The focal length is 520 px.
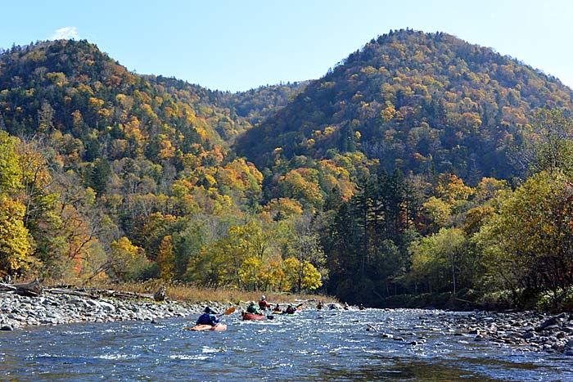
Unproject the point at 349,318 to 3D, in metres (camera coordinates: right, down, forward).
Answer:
(4.45, 8.95, 36.09)

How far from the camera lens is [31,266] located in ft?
121

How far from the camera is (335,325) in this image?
1161 inches

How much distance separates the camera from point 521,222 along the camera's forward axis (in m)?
28.4

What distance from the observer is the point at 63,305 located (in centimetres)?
2725

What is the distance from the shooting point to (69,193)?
156ft

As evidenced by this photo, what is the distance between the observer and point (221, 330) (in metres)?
24.2

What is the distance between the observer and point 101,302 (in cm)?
2994

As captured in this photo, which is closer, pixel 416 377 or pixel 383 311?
pixel 416 377

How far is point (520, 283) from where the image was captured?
38.7 meters

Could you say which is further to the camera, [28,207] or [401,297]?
[401,297]

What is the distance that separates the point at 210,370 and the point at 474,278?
4759 centimetres

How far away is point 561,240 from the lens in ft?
86.5

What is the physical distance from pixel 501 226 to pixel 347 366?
2161 centimetres

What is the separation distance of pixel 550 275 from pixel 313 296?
37286mm

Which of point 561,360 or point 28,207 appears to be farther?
point 28,207

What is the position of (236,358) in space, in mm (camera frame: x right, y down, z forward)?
(-1495, 5065, 15547)

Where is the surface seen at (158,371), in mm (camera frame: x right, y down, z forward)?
(-3237, 4572, 13016)

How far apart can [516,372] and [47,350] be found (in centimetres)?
1343

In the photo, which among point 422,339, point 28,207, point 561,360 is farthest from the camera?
point 28,207

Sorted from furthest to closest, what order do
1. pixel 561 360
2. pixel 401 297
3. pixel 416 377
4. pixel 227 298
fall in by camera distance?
pixel 401 297 → pixel 227 298 → pixel 561 360 → pixel 416 377

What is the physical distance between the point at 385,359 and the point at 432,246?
56.5m

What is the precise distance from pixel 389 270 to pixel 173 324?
5776 centimetres
